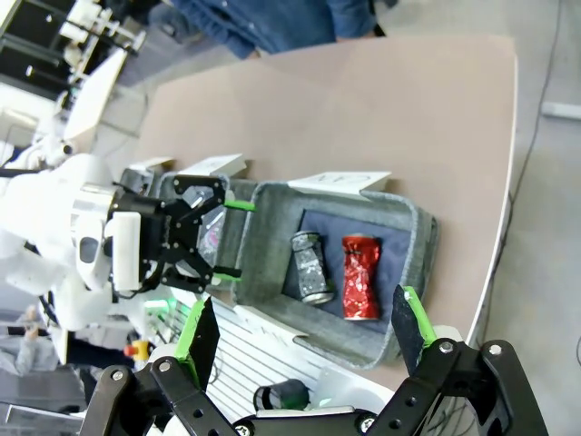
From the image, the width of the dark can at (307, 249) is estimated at 44 millimeters.
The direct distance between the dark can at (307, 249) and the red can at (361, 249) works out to 102 millimeters.
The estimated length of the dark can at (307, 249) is 123 millimeters.
